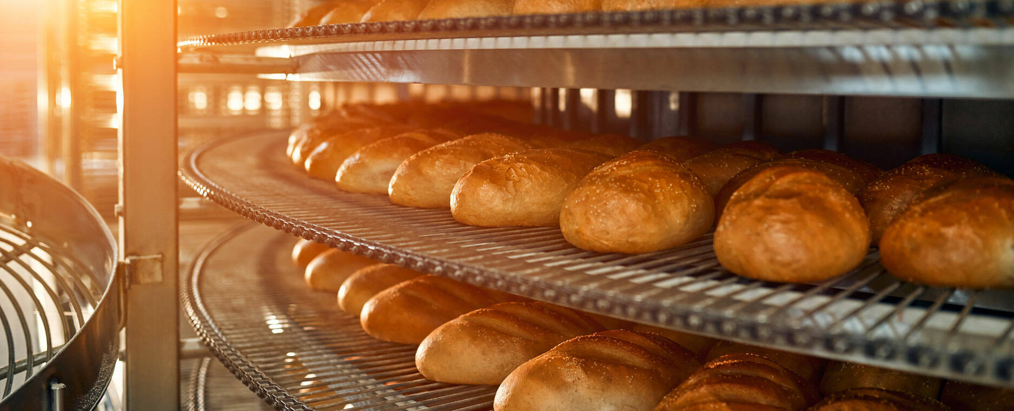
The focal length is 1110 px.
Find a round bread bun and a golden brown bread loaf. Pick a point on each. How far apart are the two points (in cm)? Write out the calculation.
Round bread bun: at (791, 229), depth ≈ 77.6 cm
Golden brown bread loaf: at (497, 340), depth ≈ 102.8 cm
Offset across the image ≈ 23.5 cm
Depth offset = 102.8 − 77.6 = 25.2 cm
Distance = √(offset across the image² + depth offset²) = √(23.5² + 25.2²) = 34.5 cm
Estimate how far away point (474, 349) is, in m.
1.024
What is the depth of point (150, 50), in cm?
110.5
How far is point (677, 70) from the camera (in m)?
0.816
